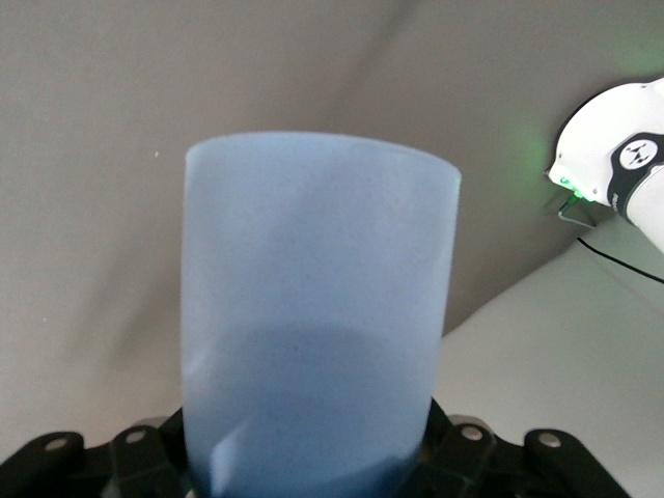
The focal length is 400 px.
Question: Camera-to-spot at x=392, y=194 range in mm? Just the number.
Answer: 81

Question: between the spot at x=212, y=440 and the spot at x=245, y=87 which is further from camera
Answer: spot at x=245, y=87

Question: How far is the spot at x=364, y=43 from where the picture was taken in mm? Just the number.
Answer: 451

Question: What's the as-the-crow-flies distance from the spot at x=245, y=87 to the spot at x=112, y=381 in mm? Just the number.
Answer: 754

Question: Which of the two, the spot at x=112, y=381 or the spot at x=50, y=29, is further from the camera?
Answer: spot at x=112, y=381

Question: Estimate depth: the spot at x=526, y=406. Measure in mm. Just the number.
Answer: 745

